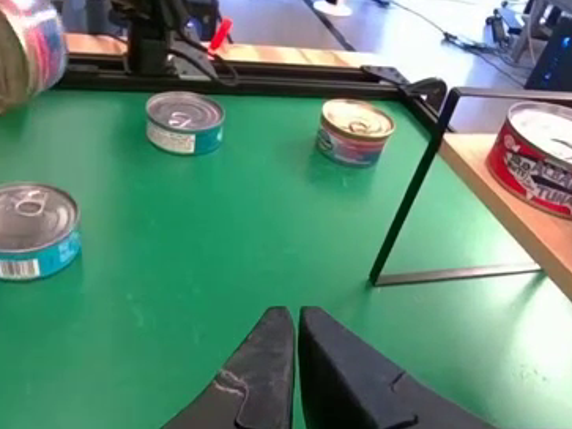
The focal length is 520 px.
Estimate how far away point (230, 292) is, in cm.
41.2
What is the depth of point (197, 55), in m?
0.674
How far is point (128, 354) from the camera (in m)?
0.352
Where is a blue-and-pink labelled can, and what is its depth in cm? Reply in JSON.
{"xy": [358, 125], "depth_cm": 57.7}
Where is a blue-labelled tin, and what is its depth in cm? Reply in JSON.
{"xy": [183, 112], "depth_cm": 55.8}
